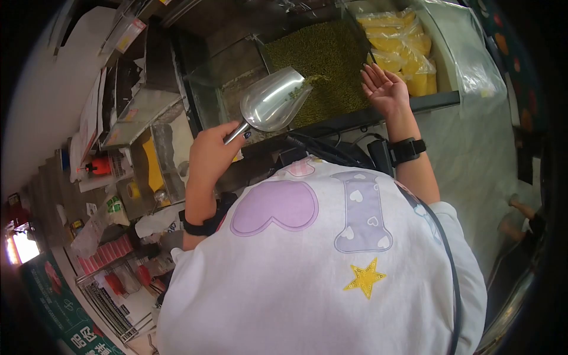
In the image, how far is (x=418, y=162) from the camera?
0.759 ft

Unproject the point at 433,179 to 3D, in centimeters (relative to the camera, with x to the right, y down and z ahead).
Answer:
(26.8, 0.2, 22.5)

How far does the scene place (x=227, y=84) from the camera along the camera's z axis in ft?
2.244

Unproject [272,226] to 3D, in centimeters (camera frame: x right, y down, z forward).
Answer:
(-0.4, 4.0, 15.0)

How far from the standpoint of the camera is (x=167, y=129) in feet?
2.482

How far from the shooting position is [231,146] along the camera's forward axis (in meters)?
0.269

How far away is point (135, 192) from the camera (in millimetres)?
806

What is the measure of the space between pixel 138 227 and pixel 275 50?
1717 millimetres

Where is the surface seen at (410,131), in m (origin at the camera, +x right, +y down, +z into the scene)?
(0.226, -0.079, 0.239)

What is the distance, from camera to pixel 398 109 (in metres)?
0.247

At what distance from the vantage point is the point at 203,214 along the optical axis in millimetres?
270

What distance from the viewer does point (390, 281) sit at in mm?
110

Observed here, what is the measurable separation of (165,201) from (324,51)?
3.104 ft

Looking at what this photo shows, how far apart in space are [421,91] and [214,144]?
61.7cm

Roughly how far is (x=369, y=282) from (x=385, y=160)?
22.1 cm

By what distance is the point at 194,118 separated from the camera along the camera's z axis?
53.7cm

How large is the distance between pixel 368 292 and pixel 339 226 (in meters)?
0.064

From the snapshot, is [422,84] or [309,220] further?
[422,84]

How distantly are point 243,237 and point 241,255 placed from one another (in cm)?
1.6
